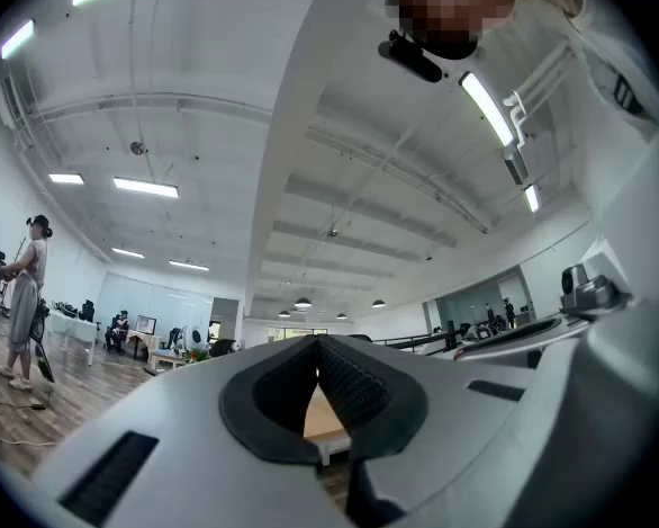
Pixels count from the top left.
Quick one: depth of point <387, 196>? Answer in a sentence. Its depth is about 3.31 m.
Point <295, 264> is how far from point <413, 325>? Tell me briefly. Roughly 5.02 m in a straight line.
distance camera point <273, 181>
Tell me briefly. 1.14 m from the camera.
